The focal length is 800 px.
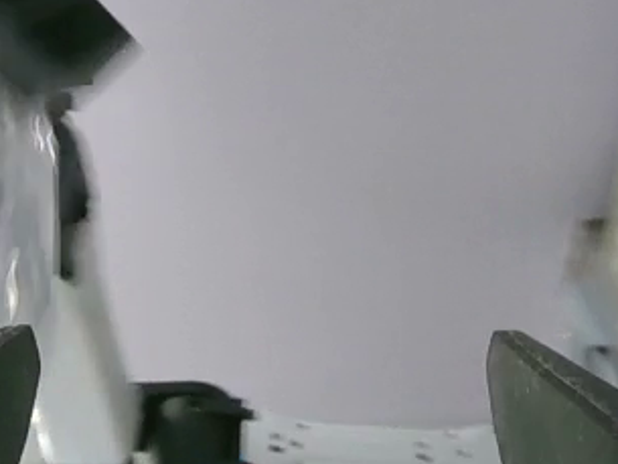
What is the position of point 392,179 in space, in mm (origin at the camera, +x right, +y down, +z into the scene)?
(81, -51, 785)

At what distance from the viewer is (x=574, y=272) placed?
0.852 meters

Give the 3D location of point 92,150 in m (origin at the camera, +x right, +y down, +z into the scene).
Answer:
(-0.209, -0.078, 0.764)

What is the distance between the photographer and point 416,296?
0.870m

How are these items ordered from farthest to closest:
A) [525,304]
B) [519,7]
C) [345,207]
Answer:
[525,304] > [345,207] > [519,7]

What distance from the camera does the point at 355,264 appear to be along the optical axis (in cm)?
84.3

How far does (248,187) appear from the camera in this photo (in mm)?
788

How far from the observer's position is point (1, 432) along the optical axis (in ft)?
0.425

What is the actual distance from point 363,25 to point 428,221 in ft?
0.720

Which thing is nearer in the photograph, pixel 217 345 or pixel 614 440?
pixel 614 440

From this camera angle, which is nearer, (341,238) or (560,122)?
(560,122)

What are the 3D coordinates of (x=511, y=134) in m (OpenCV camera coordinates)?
(0.190, -0.091, 0.757)

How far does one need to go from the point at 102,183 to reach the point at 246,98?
0.569ft

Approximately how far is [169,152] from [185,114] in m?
0.045

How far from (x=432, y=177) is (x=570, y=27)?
18.5 cm

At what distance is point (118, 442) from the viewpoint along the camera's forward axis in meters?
0.478

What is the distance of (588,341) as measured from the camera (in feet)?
2.760

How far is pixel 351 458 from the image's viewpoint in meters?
0.542

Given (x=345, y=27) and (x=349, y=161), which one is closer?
(x=345, y=27)

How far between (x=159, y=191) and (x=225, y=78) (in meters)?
0.141

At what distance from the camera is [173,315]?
34.72 inches

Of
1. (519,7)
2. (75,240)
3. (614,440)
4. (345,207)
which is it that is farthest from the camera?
(345,207)

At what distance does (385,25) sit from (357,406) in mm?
474
